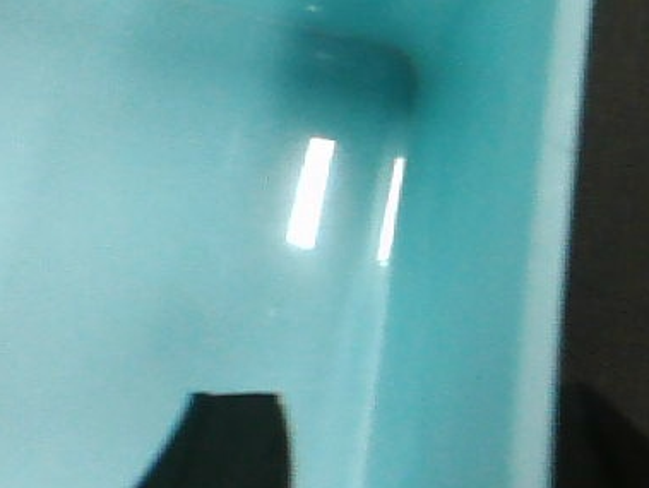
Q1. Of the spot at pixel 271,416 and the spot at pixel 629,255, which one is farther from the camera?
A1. the spot at pixel 629,255

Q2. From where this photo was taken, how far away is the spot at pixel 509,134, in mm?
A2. around 135 mm

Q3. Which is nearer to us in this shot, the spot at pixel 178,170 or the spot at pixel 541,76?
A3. the spot at pixel 541,76

